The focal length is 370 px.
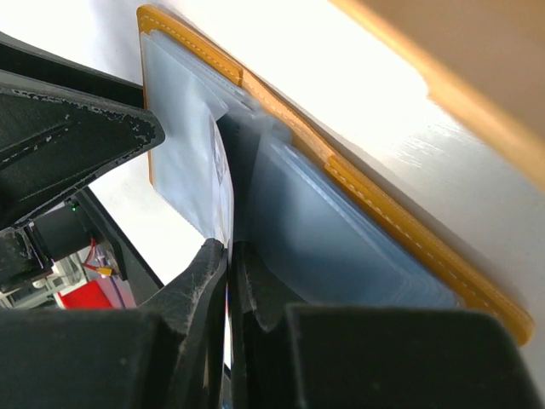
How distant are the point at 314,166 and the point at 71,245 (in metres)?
0.436

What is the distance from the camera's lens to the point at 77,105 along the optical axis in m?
0.134

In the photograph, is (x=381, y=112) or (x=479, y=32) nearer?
(x=479, y=32)

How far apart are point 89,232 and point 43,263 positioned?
65 millimetres

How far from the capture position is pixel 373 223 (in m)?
0.101

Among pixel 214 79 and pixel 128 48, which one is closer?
pixel 214 79

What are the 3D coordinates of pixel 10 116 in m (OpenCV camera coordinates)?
(-0.096, -0.033, 0.125)

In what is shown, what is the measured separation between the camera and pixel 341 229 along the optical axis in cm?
10.6

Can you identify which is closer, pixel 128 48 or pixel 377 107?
pixel 377 107

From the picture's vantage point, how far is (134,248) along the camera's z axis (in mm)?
374

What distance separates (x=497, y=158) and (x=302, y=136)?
0.050 meters

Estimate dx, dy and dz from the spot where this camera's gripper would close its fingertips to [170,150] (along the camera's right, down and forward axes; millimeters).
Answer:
(-30, -43, 19)

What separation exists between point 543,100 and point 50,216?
49.1 cm

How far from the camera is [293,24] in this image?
0.099 metres

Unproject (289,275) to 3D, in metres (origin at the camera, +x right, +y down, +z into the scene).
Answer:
(0.006, 0.025, 0.129)

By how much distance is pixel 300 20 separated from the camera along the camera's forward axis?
0.097 m

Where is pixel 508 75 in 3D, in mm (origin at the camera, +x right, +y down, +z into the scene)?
(42, -23, 69)

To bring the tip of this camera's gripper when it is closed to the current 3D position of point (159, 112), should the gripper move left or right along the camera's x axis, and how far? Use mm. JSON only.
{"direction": "left", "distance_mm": 33}

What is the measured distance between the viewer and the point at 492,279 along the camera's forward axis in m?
0.088

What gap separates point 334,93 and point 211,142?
5.4 cm

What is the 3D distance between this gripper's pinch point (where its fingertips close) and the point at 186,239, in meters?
0.091

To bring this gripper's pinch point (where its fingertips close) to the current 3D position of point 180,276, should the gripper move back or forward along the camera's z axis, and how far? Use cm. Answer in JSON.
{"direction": "back", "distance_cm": 5.0}

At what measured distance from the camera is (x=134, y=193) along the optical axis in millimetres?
283

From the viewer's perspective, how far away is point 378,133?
0.309ft

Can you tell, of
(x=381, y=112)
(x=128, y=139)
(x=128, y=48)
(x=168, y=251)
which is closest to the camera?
(x=381, y=112)

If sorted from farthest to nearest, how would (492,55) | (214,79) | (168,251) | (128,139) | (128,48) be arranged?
(168,251) > (128,48) > (128,139) > (214,79) > (492,55)

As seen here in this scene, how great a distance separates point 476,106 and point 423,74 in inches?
0.49
